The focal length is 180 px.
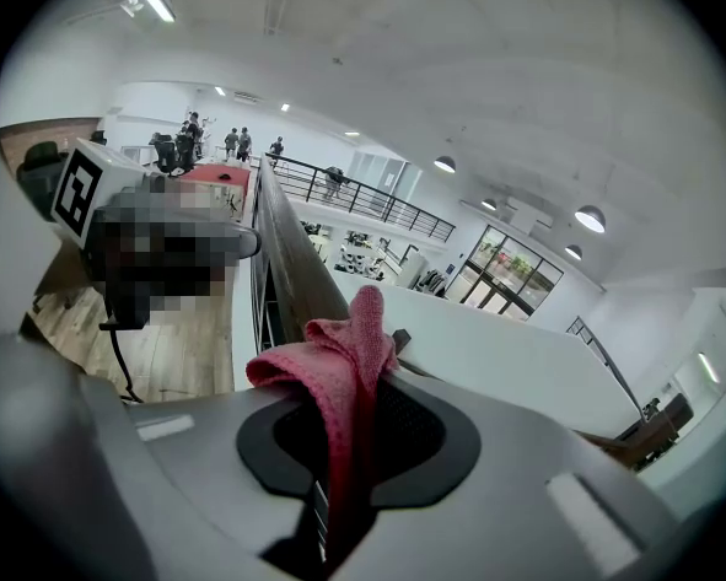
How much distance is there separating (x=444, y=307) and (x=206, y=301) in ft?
5.69

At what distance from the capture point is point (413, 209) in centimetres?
486.4

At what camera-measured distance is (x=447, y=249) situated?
20.454 ft

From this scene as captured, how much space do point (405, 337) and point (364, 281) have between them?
2.846ft

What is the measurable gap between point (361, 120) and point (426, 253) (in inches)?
200.05

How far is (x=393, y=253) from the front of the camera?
26.306 feet

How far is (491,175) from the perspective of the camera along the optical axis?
357.1cm

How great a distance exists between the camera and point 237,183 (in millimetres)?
1230

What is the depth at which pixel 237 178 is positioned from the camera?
1.34 m

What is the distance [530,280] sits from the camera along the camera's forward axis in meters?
4.27

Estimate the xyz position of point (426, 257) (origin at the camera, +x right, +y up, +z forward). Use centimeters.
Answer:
(247.4, 128.0, 681.5)

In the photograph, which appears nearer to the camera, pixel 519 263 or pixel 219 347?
pixel 219 347

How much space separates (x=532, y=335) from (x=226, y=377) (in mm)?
1711

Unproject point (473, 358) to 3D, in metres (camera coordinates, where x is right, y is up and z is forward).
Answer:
(0.790, -0.494, 1.166)

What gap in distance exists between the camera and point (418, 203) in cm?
484.9

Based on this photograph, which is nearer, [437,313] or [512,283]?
[437,313]

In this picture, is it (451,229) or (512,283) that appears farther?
(451,229)
